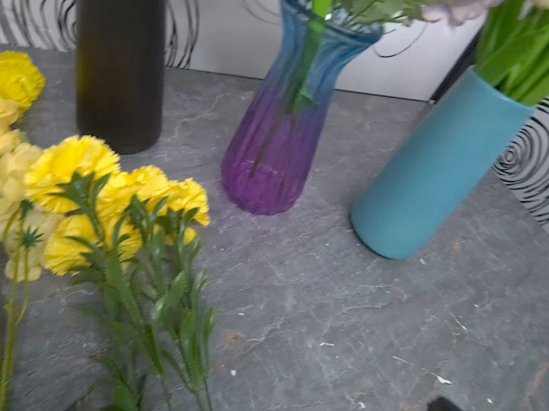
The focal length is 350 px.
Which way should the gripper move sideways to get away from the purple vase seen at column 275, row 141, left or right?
left

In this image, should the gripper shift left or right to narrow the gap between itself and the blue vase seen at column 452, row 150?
right

